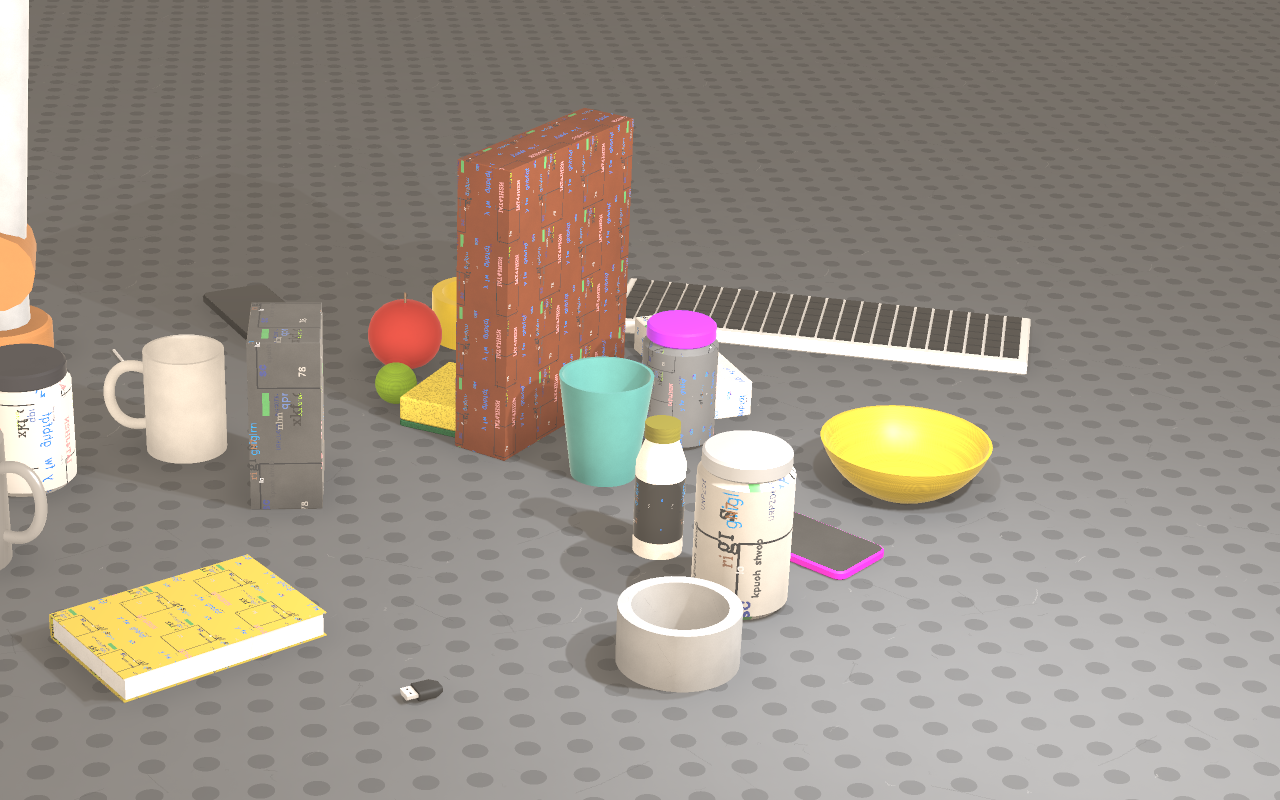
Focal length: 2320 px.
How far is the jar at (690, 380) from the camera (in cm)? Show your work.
Actual size ≈ 5.8 cm
Opposite edges: (654, 378), (716, 382)
Size in pixels = √((716 - 654)² + (382 - 378)²) = 62 px
Distance from the camera = focal length × actual size / size in pixels = 2320 × 5.8 / 62 = 217.0 cm
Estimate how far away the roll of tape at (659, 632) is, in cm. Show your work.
Actual size ≈ 9.5 cm
Opposite edges: (616, 631), (741, 636)
Size in pixels = √((741 - 616)² + (636 - 631)²) = 125 px
Distance from the camera = focal length × actual size / size in pixels = 2320 × 9.5 / 125 = 176.3 cm
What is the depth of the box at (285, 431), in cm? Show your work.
Actual size ≈ 18.0 cm
Opposite edges: (283, 302), (287, 508)
Size in pixels = √((287 - 283)² + (508 - 302)²) = 206 px
Distance from the camera = focal length × actual size / size in pixels = 2320 × 18.0 / 206 = 202.7 cm
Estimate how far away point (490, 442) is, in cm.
212.4
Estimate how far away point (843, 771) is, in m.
1.67
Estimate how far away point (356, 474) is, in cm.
208.5
